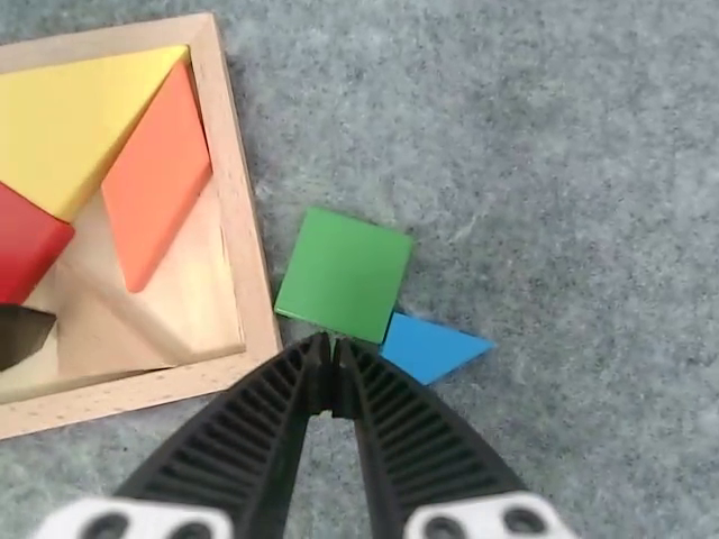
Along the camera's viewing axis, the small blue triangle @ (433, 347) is 0.159 metres out.
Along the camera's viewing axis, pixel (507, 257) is 0.173 metres out.
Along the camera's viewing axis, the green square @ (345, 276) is 0.160 metres out.
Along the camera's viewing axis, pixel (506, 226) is 0.174 metres out.
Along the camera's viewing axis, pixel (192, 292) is 0.164 metres out.
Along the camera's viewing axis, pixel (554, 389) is 0.169 metres out.
